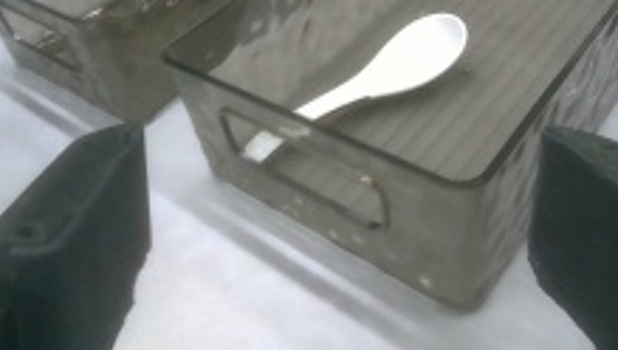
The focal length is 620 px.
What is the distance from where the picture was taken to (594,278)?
8.6 cm

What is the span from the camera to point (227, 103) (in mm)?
247

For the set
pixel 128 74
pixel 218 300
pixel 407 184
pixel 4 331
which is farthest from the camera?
pixel 128 74

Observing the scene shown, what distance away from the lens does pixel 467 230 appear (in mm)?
202

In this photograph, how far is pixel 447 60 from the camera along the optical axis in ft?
1.03

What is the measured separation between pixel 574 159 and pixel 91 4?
43.7cm

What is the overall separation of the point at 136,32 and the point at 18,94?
12.5 cm

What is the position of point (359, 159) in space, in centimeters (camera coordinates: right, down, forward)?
(1.7, -0.6, 20.9)

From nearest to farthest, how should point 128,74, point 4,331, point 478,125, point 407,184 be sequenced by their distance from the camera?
point 4,331, point 407,184, point 478,125, point 128,74

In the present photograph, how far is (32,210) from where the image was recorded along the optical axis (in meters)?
0.07

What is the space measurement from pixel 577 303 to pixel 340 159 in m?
0.13

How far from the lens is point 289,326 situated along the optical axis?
9.87 inches

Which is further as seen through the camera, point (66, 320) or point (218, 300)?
point (218, 300)

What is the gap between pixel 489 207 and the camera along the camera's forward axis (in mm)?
201

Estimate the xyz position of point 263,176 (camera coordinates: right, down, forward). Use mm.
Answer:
(-20, 0, 272)

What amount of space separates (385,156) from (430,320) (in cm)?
7.8

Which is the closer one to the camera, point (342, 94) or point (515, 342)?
point (515, 342)

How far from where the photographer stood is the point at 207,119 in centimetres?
27.3

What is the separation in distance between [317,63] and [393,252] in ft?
0.49

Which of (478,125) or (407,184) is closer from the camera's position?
(407,184)

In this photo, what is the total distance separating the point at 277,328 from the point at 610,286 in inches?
7.16

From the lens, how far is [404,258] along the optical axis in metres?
0.24

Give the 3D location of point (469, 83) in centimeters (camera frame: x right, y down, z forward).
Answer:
(8.5, -4.9, 32.7)
